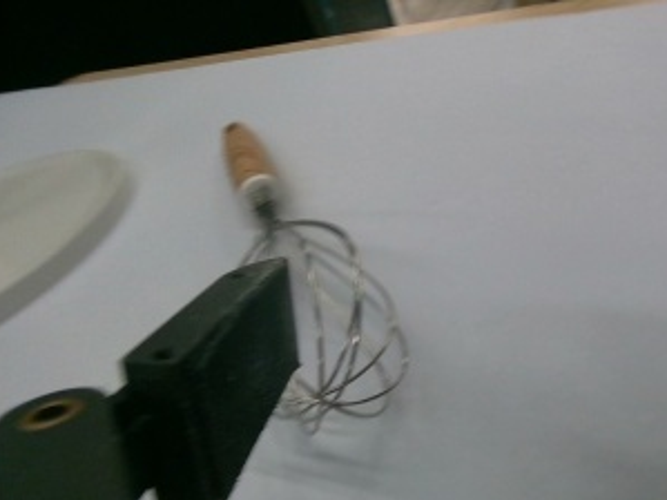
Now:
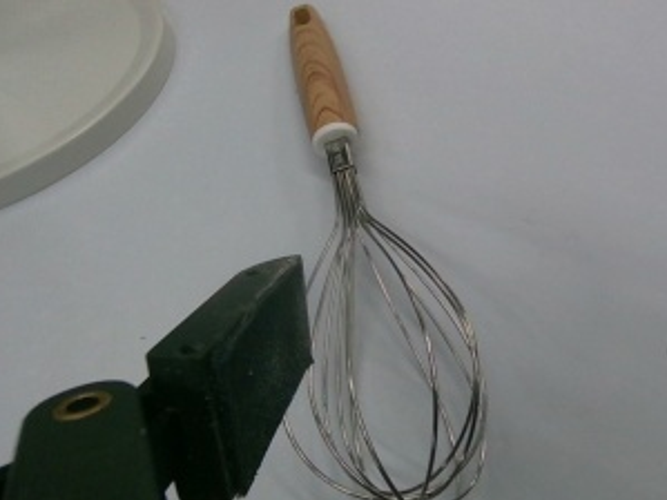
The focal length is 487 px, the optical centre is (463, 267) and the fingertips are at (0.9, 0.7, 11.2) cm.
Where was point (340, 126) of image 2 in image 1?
[261, 177]
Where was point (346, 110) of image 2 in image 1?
[268, 169]
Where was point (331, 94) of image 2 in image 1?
[252, 161]
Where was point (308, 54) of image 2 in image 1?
[234, 144]
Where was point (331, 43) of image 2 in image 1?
[254, 136]
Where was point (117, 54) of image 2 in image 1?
[83, 200]
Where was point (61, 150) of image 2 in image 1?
[33, 273]
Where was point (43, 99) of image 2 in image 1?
[22, 245]
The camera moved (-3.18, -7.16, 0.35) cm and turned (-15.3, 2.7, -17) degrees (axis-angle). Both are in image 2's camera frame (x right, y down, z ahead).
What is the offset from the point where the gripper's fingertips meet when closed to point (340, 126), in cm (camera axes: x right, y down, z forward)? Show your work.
In image 1: (261, 177)
Lens distortion: small
Corrected for the turn = (261, 177) rotated by (15.3, -2.7, 17) degrees = (270, -39)
Parallax in y = -39 − 126 = -165 px
Pixels from centre = -39 − 267 = -306 px
Depth = (focal length × move down − pixels from centre × move ahead) ÷ parallax = (487 × (-7.16) − (-306) × 0.35) ÷ (-165) = (-3486.92 − (-107.1)) ÷ (-165) = -3379.82 ÷ (-165) = 20.5 cm
Right of the camera = (x − centre x) × depth ÷ focal length = (340 − 463) × 20.5 ÷ 487 = -5.2 cm
Down from the camera = (y − centre y) × depth ÷ focal length = (126 − 267) × 20.5 ÷ 487 = -5.9 cm
Offset = (right, down, depth) − fingertips = (-5.2, -5.9, 20.5) − (0.9, 0.7, 11.2) = (-6.1, -6.6, 9.3) cm
Would the fingertips close on that exact spot? no
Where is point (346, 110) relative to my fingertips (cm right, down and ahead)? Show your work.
In image 1: (268, 169)
Lens distortion: small
Corrected for the turn = (268, 169) rotated by (15.3, -2.7, 17) degrees = (280, -46)
Parallax in y = -46 − 110 = -156 px
Pixels from centre = -46 − 267 = -313 px
Depth = (focal length × move down − pixels from centre × move ahead) ÷ parallax = (487 × (-7.16) − (-313) × 0.35) ÷ (-156) = (-3486.92 − (-109.55)) ÷ (-156) = -3377.37 ÷ (-156) = 21.6 cm
Right of the camera = (x − centre x) × depth ÷ focal length = (346 − 463) × 21.6 ÷ 487 = -5.2 cm
Down from the camera = (y − centre y) × depth ÷ focal length = (110 − 267) × 21.6 ÷ 487 = -7.0 cm
Offset = (right, down, depth) − fingertips = (-5.2, -7.0, 21.6) − (0.9, 0.7, 11.2) = (-6.1, -7.7, 10.4) cm
Would the fingertips close on that exact spot? no
